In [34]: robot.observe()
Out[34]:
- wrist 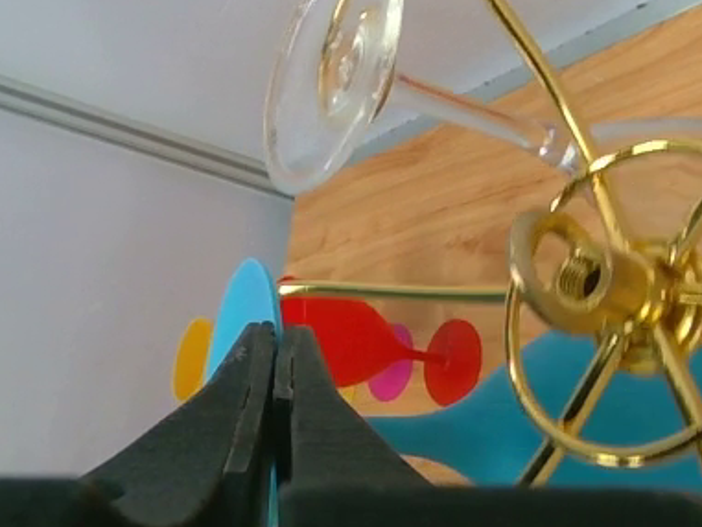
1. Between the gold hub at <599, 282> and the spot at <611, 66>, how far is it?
52.8 cm.
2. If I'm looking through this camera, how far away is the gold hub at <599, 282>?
12.4 cm.
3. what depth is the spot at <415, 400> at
71.4 cm.
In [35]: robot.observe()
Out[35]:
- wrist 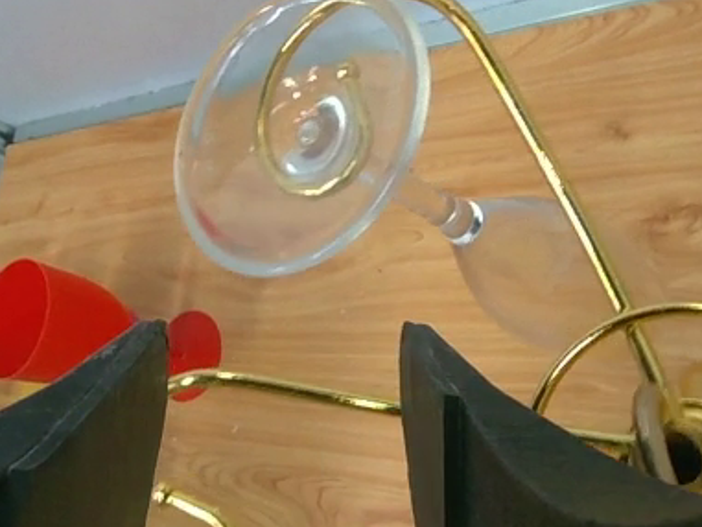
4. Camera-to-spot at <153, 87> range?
78.8 cm.
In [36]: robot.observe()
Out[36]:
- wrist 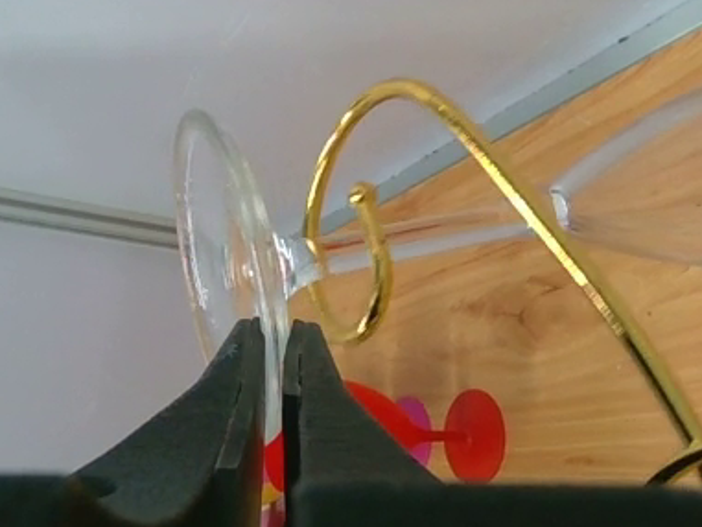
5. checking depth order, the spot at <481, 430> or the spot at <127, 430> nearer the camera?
The spot at <481, 430>.
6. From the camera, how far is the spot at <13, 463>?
83.4 cm.
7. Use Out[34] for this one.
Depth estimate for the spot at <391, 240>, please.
81.0 cm.
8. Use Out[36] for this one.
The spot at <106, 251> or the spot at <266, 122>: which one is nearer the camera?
The spot at <266, 122>.
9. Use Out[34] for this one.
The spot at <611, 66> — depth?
60.4 cm.
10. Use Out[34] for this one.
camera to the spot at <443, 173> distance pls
76.1 cm.
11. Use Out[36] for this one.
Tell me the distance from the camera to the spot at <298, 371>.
11.5 cm.
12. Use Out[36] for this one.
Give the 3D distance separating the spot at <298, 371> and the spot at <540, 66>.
55.2 cm.
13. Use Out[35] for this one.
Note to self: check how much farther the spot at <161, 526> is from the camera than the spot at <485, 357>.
11.1 cm.
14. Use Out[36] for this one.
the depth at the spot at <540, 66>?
61.7 cm.
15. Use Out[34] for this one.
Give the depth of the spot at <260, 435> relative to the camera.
9.3 cm.
